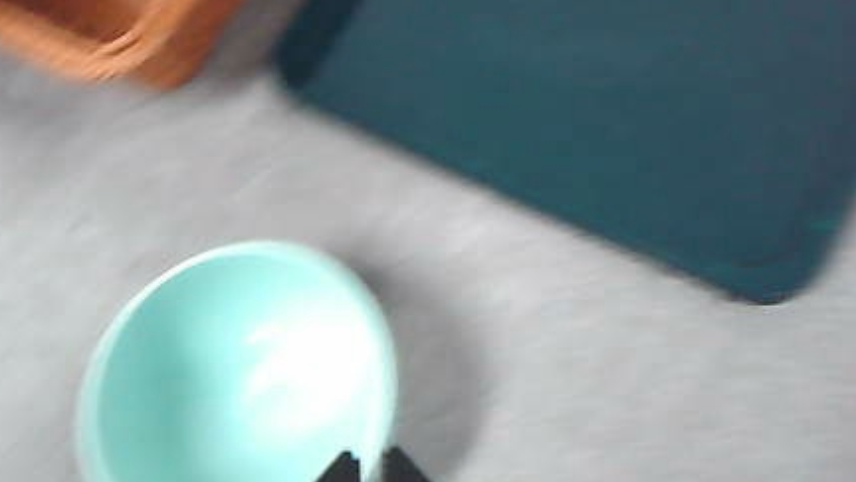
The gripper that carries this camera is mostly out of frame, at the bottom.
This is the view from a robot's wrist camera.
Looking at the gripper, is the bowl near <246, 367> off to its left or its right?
Left
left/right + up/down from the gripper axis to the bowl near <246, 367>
2.1 inches left, then 4.4 inches down
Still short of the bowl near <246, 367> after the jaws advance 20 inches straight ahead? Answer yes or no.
No
